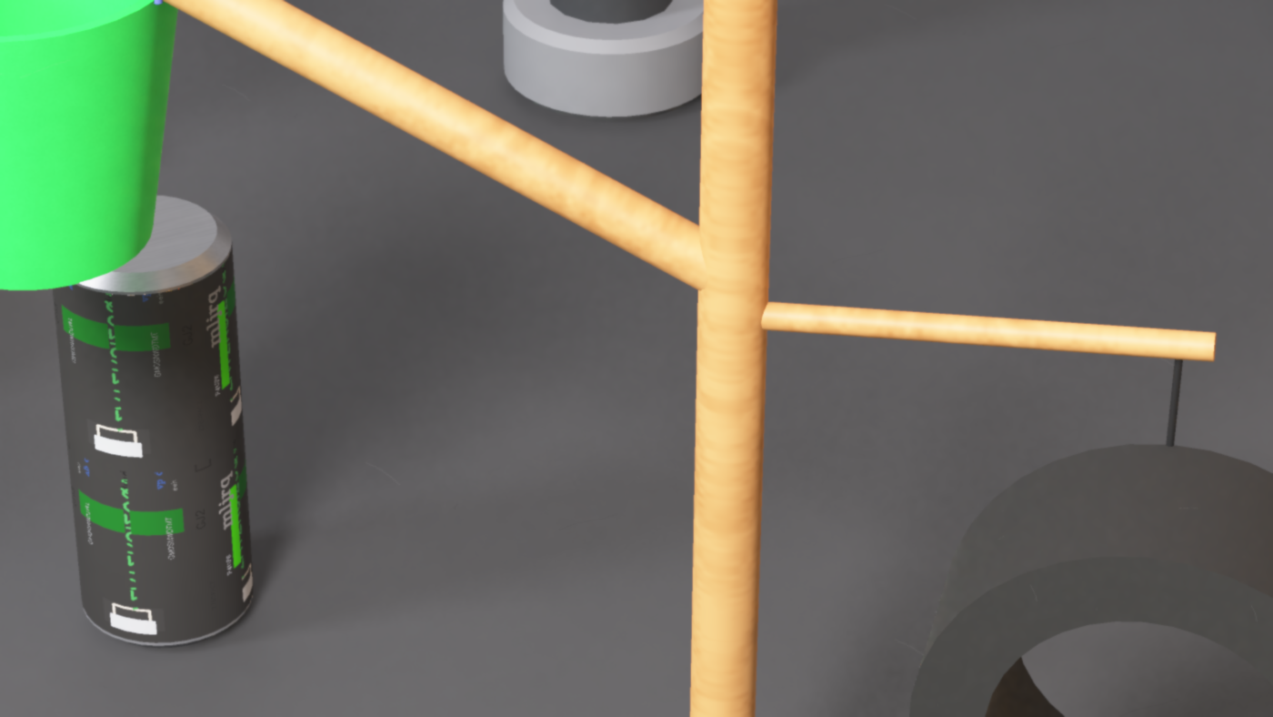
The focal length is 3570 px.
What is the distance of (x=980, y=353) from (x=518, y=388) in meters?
0.162

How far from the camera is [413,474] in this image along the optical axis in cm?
117.4

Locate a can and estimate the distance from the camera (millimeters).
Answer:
(158, 436), 1047 millimeters

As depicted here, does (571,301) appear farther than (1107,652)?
Yes

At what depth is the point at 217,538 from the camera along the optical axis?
3.531ft

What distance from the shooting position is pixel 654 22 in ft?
4.511

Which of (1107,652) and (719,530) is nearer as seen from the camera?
(719,530)

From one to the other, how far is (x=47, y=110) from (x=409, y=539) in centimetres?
32.4

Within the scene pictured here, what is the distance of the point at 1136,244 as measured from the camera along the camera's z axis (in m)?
1.304

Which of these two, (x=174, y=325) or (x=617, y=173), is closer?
(x=174, y=325)

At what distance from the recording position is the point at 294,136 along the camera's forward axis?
136.9 cm

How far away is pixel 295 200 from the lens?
1.327 meters

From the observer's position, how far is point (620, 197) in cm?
85.0

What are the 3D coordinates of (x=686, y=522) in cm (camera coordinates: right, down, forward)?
(1.6, 5.3, 115.2)

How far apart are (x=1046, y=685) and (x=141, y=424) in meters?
0.283

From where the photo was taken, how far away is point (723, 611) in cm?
90.1

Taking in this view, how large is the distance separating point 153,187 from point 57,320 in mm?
161

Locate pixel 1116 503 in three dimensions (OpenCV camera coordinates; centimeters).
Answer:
(11.2, 3.4, 83.6)
